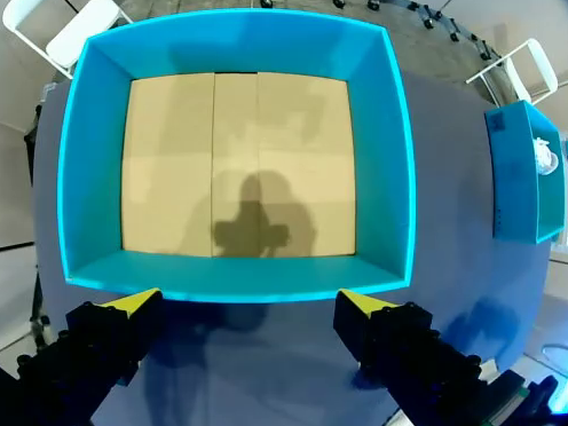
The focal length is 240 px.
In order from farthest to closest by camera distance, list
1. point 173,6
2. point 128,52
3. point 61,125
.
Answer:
1. point 173,6
2. point 61,125
3. point 128,52

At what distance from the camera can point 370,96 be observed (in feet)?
0.931

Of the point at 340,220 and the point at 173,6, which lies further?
the point at 173,6

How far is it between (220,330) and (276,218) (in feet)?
0.651

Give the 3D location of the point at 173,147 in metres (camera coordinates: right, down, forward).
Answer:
(-0.158, -0.095, 0.314)

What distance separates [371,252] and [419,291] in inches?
7.46

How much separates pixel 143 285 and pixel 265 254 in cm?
17.9

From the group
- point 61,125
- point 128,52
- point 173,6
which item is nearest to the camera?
point 128,52

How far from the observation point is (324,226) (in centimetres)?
35.3

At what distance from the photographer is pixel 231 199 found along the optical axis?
13.06 inches

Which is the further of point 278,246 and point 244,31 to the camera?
point 278,246

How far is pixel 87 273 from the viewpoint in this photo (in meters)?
0.195

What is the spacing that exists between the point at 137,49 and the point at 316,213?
0.342 meters

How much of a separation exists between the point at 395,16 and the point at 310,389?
2102 mm

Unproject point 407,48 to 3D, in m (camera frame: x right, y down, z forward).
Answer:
(0.891, -1.084, 1.216)

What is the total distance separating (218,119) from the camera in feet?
1.057

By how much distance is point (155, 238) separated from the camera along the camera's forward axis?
1.042 ft

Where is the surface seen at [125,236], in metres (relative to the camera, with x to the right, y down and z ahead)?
(-0.238, 0.039, 0.310)

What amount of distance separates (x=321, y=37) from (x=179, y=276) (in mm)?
326

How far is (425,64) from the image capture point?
1239 millimetres

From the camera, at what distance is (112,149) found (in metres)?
0.274

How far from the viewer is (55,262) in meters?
0.292

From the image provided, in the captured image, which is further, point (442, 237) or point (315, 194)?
point (442, 237)
